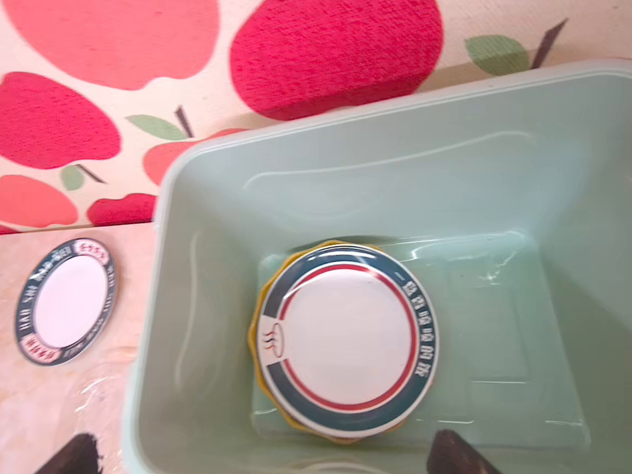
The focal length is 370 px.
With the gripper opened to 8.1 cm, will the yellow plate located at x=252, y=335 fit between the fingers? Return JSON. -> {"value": false}
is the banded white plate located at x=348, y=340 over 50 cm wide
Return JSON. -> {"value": false}
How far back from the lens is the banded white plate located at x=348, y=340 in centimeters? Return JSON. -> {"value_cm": 39.0}
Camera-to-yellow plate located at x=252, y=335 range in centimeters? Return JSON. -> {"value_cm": 42.2}
